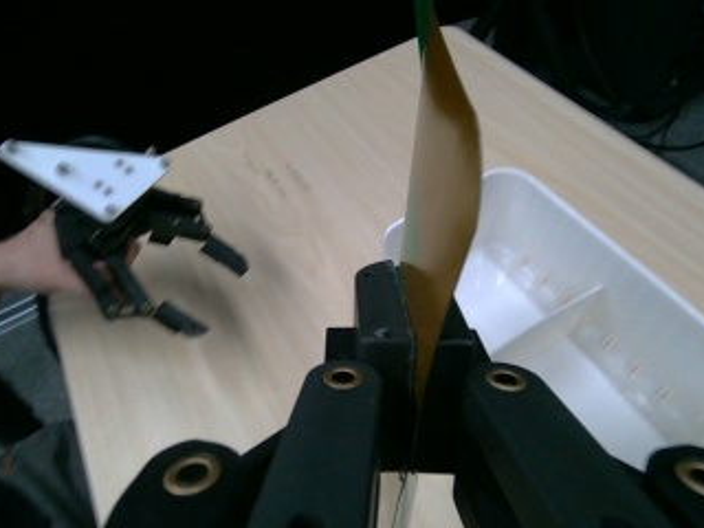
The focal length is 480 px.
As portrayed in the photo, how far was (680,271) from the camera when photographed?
41.2 centimetres

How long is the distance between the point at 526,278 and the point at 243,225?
0.938 ft

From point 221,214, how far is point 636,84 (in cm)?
129.3

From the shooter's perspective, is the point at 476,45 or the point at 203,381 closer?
the point at 203,381

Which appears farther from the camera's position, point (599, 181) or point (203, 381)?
point (599, 181)

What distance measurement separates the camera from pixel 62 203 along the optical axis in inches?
12.88

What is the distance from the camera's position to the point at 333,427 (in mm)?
61

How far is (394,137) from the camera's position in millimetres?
550

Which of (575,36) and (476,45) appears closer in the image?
(476,45)

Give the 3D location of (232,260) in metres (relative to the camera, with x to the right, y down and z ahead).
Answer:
(-0.099, -0.003, 0.392)

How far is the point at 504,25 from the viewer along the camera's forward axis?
1426mm

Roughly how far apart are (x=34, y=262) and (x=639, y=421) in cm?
46.8

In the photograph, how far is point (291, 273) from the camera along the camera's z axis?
46.2cm

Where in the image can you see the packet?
[443,188]

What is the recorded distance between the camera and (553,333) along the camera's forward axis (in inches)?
14.35

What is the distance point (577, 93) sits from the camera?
1.420m

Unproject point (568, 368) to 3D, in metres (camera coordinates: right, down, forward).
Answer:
(0.170, 0.082, 0.376)

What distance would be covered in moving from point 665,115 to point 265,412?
5.003ft
